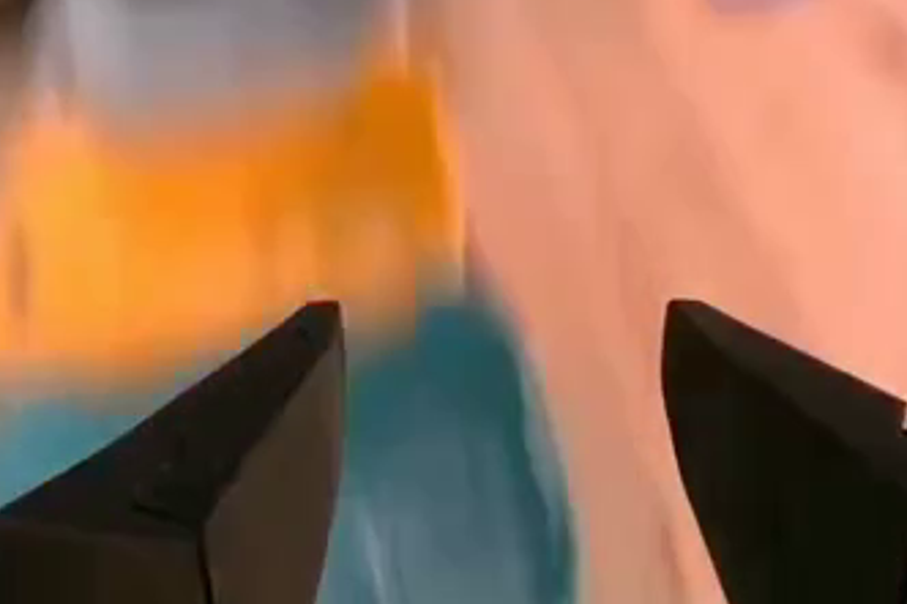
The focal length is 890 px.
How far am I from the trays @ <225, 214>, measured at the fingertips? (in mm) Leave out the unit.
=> 365
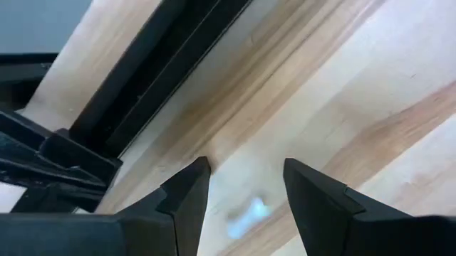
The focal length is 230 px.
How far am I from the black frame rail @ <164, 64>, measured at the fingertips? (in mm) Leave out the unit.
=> 61
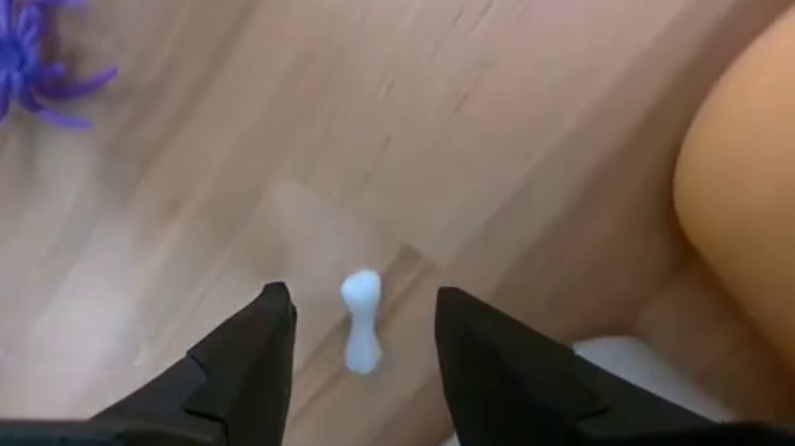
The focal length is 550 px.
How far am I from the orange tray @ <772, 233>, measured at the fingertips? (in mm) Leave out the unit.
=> 71
